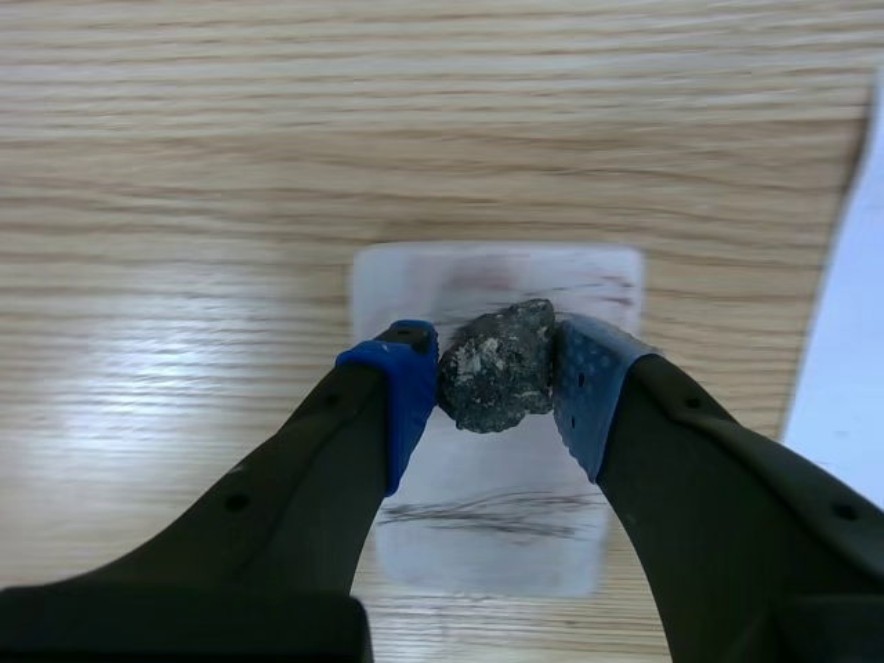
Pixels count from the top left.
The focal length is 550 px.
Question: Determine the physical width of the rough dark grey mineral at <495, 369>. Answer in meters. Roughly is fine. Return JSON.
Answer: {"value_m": 0.03}

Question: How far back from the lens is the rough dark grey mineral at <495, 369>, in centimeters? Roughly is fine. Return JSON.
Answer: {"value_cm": 13}

